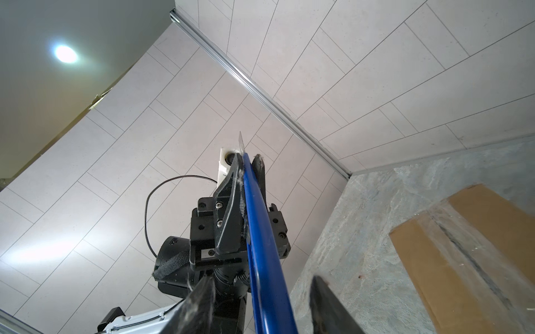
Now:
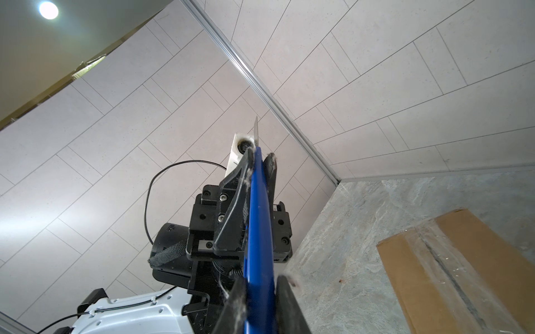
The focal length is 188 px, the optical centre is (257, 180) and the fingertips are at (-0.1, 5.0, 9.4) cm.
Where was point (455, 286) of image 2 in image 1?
[475, 266]
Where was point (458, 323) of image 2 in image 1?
[482, 306]
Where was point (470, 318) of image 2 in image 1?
[494, 299]
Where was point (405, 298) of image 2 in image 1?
[423, 285]
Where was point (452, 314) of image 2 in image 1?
[475, 297]
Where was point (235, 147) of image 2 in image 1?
[223, 160]
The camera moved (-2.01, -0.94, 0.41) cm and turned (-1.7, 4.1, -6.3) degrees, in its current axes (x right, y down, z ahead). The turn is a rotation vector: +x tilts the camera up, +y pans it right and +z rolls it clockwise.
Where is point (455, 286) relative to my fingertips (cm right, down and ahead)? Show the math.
Same point in image 1: (475, 266)
Lens distortion: small
With the camera's turn undone = (475, 266) rotated by (1.7, -4.1, 6.3) degrees = (434, 274)
Disparity in x = 434 - 455 = -21 px
Pixels from centre = 434 - 257 = 177 px
Depth = (focal length * move right - pixels from centre * move ahead) / disparity = (188 * (-2.01) - 177 * 0.41) / (-21) = (-377.88 - 72.57) / (-21) = -450.45 / (-21) = 21.4 cm
Right of the camera ~ 22.6 cm
Down from the camera ~ 11.2 cm
From the fingertips = (right, down, depth) - fingertips = (22.6, 11.2, 21.4) - (-0.1, 5.0, 9.4) = (22.7, 6.2, 12.0) cm
Between the fingers? no
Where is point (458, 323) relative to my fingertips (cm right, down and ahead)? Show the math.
Same point in image 1: (482, 306)
Lens distortion: small
With the camera's turn undone = (482, 306) rotated by (1.7, -4.1, 6.3) degrees = (435, 310)
Disparity in x = 435 - 458 = -23 px
Pixels from centre = 435 - 257 = 178 px
Depth = (focal length * move right - pixels from centre * move ahead) / disparity = (188 * (-2.01) - 178 * 0.41) / (-23) = (-377.88 - 72.98) / (-23) = -450.86 / (-23) = 19.6 cm
Right of the camera ~ 21.2 cm
Down from the camera ~ 13.9 cm
From the fingertips = (right, down, depth) - fingertips = (21.2, 13.9, 19.6) - (-0.1, 5.0, 9.4) = (21.3, 8.9, 10.2) cm
Between the fingers? no
